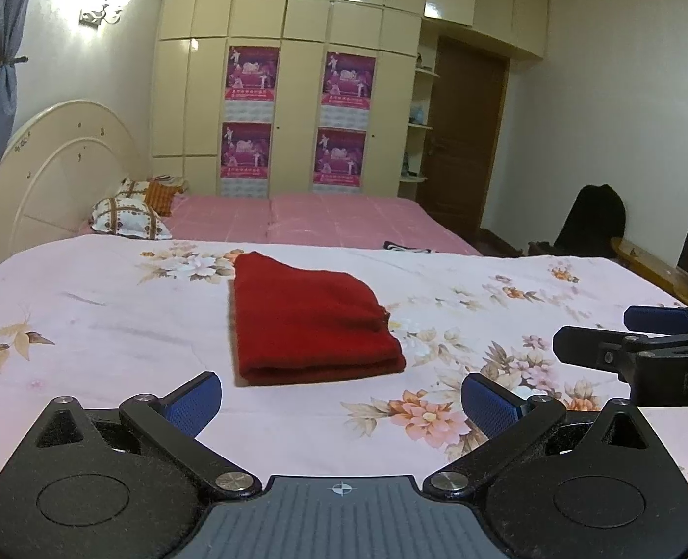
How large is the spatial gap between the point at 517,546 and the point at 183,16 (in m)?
3.179

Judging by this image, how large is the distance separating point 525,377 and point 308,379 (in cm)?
32.2

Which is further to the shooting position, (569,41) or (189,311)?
(569,41)

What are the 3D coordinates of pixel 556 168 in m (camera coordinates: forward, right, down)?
(2.761, 1.890, -1.000)

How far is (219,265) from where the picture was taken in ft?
2.348

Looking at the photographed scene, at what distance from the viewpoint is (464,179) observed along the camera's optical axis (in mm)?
3651

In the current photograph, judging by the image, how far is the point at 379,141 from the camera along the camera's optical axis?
9.525ft

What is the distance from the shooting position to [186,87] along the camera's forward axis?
7.776 feet

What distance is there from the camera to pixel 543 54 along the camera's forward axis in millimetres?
2632

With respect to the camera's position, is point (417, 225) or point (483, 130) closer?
point (417, 225)

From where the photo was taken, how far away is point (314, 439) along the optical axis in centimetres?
34.5

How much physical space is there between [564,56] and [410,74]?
148.1 centimetres

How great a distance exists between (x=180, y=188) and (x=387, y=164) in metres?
1.703

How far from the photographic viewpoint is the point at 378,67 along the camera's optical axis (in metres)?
2.588

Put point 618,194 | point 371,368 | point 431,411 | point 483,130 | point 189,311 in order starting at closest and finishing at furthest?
1. point 431,411
2. point 371,368
3. point 189,311
4. point 618,194
5. point 483,130

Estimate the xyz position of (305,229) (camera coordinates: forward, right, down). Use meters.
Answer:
(1.679, -0.179, -0.230)

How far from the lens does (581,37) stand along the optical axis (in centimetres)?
212.1

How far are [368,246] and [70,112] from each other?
1559 mm

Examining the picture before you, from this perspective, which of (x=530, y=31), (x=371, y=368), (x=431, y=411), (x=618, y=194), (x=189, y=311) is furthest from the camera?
(x=530, y=31)

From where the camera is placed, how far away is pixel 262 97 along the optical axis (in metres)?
2.549

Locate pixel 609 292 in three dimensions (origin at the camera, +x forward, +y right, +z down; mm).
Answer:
(822, 735, 32)

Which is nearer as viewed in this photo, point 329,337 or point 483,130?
point 329,337

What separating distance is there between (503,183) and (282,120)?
2383 millimetres
